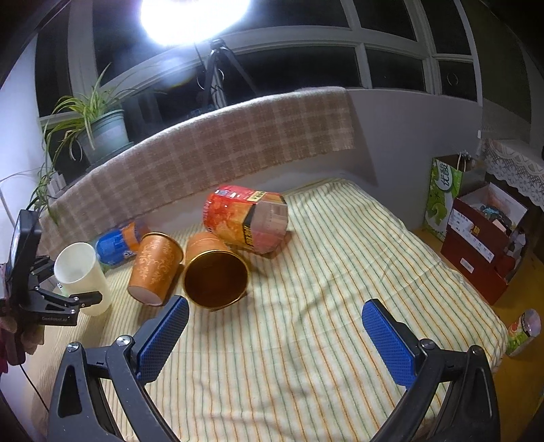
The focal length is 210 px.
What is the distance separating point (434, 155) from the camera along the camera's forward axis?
1.444ft

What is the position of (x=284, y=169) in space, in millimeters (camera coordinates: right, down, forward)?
(21, -126, 387)

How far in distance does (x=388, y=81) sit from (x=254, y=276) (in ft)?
5.101

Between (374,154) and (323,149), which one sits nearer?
(323,149)

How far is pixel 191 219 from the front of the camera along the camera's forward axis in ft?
1.310

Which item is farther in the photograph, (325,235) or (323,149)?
(323,149)

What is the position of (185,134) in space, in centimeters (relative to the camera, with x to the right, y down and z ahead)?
(-15.0, -17.3, 30.3)

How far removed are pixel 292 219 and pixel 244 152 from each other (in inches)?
5.90

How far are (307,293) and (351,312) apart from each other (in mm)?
50

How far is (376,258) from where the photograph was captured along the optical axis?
0.225 metres

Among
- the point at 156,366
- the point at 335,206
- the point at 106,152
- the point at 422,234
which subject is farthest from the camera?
the point at 422,234

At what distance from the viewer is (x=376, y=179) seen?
44.6 cm

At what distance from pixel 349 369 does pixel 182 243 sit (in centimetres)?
33.5

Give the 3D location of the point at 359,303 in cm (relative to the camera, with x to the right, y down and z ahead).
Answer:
(8.5, 6.7, 18.7)

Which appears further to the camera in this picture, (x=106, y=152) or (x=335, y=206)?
(x=106, y=152)

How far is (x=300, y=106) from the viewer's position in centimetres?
31.7

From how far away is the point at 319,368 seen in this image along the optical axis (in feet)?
0.480

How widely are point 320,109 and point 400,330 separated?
0.372m

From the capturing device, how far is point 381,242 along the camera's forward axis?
24.4 centimetres

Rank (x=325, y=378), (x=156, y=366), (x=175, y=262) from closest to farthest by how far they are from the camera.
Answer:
(x=156, y=366), (x=325, y=378), (x=175, y=262)

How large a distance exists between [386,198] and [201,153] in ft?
1.477

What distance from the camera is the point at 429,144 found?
41.5 centimetres

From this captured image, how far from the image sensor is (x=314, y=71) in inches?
36.35
